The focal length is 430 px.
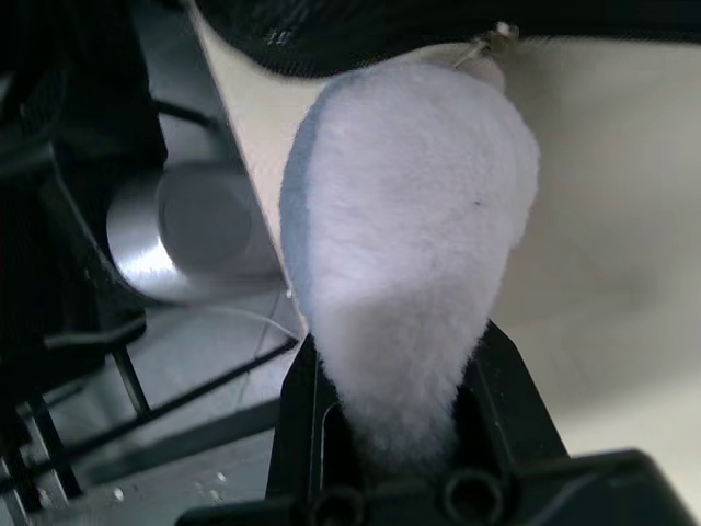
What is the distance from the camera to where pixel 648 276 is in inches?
4.87

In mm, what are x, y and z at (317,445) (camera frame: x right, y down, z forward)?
(-4, 26, 61)

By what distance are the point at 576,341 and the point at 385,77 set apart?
0.101 m

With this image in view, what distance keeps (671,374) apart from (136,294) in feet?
0.880

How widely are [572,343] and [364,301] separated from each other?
95 mm

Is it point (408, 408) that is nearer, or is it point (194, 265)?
point (408, 408)

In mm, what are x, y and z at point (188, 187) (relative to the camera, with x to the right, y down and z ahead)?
(-91, -44, 252)

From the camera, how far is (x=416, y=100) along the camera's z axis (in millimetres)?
60

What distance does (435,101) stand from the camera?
61mm

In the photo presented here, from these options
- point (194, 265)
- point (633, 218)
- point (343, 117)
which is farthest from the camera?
point (194, 265)

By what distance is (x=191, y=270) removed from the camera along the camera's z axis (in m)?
0.254

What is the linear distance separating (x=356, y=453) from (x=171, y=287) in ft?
0.735

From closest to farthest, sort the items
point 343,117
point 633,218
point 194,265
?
point 343,117 < point 633,218 < point 194,265

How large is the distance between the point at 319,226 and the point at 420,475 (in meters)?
0.039

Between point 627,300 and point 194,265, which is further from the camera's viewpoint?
point 194,265

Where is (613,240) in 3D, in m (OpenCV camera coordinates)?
(0.077, -0.007, 0.123)

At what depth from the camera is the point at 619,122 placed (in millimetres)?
119

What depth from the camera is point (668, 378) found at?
0.125 metres

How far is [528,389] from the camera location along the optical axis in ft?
0.212

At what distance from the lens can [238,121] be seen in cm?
13.1

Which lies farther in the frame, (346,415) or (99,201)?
(99,201)

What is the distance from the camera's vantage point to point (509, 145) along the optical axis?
2.54 inches

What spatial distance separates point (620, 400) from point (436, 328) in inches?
3.97
